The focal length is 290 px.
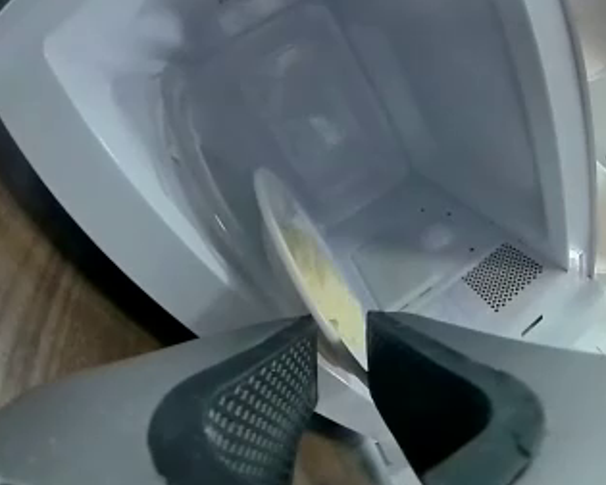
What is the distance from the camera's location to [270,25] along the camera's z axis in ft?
0.876

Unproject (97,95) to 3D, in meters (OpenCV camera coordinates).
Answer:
(-0.079, -0.049, 0.089)

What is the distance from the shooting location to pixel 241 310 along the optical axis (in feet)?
0.422

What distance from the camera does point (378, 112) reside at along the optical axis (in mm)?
329

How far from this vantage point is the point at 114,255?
106mm

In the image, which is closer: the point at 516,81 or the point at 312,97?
the point at 516,81

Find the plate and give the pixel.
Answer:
(304, 262)

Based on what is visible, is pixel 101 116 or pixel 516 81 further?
pixel 516 81

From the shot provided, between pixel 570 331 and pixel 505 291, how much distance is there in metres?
0.071

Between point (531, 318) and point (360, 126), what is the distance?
281mm

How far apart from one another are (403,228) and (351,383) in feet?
0.648

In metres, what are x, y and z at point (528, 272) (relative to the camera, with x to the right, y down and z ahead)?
(0.179, 0.034, 0.199)

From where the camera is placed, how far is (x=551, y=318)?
7.73 inches

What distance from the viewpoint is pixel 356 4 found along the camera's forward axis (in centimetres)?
21.3

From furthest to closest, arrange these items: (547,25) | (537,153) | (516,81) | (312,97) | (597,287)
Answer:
1. (312,97)
2. (597,287)
3. (537,153)
4. (516,81)
5. (547,25)

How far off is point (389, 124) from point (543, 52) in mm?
257

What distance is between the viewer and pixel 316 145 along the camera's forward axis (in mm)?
350

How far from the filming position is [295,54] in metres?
0.289
